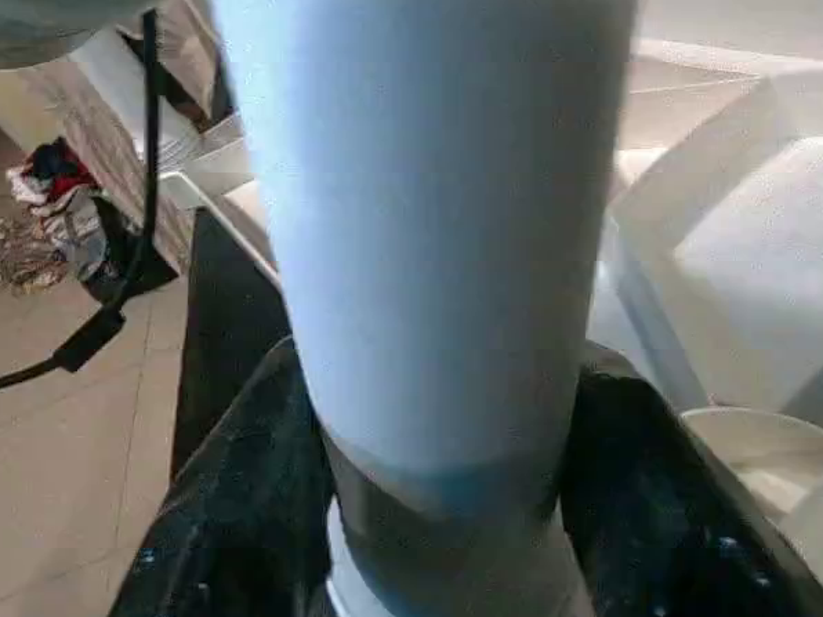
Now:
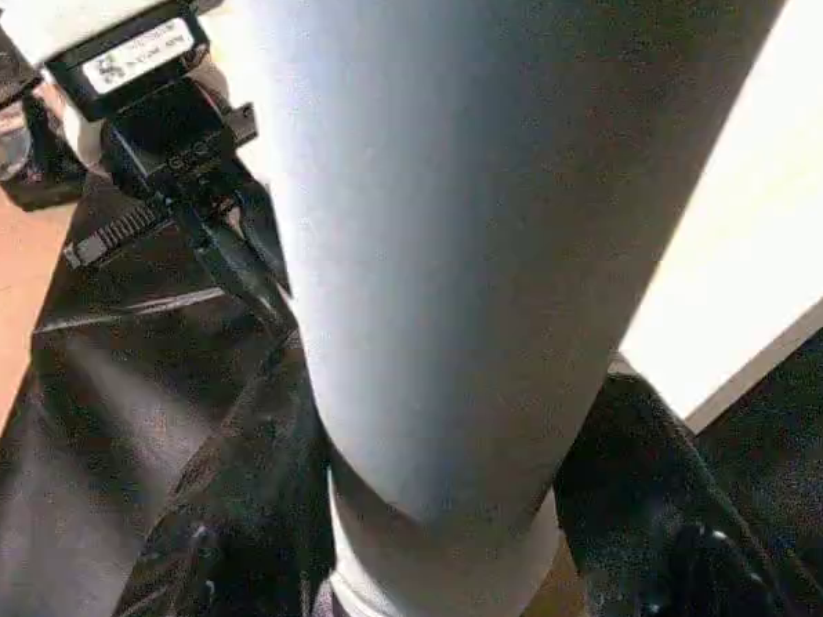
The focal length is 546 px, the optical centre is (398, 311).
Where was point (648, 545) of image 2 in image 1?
on the gripper
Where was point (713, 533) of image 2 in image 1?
on the gripper
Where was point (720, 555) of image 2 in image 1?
on the gripper
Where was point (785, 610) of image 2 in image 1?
on the gripper
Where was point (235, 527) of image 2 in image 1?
on the gripper
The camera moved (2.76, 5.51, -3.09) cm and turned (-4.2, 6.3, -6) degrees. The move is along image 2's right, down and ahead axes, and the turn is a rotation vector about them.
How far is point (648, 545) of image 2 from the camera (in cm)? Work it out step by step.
In image 1: it moves with the camera, so can't triangulate
Estimated depth ≈ 6.6 cm
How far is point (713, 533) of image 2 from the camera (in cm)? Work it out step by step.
In image 1: it moves with the camera, so can't triangulate
Estimated depth ≈ 5.7 cm
